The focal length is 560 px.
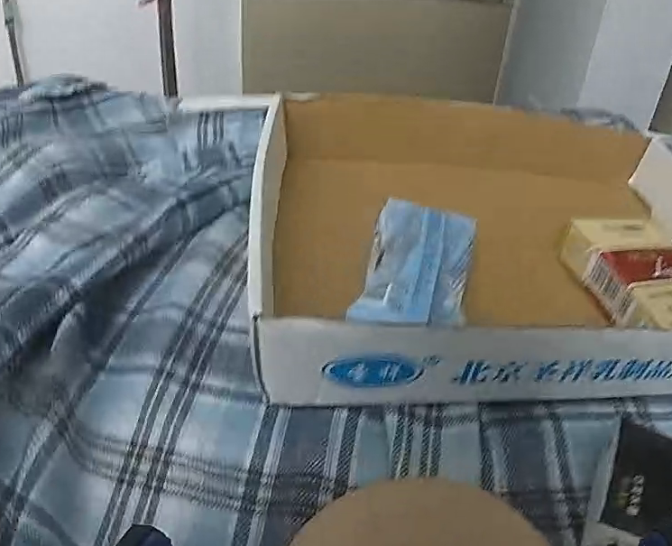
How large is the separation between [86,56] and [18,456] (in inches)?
60.86

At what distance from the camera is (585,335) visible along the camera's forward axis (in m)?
0.163

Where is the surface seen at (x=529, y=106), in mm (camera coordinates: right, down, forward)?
(529, -487, 1458)

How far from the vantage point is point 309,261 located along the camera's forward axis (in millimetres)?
245

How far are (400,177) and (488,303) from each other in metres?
0.107

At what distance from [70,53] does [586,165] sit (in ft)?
4.963

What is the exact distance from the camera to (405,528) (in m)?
0.133

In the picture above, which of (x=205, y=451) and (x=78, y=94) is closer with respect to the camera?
(x=205, y=451)

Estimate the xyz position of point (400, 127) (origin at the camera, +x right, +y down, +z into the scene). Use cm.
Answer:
(3.5, -8.4, 30.9)

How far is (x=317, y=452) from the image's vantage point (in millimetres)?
170

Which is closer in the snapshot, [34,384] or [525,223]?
[34,384]

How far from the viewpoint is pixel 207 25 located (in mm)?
1403

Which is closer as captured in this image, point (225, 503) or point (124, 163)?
point (225, 503)

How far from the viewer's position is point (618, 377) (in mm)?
180

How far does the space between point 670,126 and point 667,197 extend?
129.0 cm

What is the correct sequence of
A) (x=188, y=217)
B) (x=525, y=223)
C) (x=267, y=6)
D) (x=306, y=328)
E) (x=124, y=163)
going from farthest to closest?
(x=267, y=6) > (x=124, y=163) > (x=525, y=223) > (x=188, y=217) > (x=306, y=328)

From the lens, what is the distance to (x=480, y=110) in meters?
0.304

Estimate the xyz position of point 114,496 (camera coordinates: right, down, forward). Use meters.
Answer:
(-0.073, 0.067, 0.156)

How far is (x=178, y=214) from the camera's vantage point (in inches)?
9.95

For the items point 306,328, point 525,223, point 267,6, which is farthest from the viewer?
point 267,6

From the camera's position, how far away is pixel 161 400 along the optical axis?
0.605 feet

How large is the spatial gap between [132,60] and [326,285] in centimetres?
147.0

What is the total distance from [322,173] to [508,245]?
4.27 inches
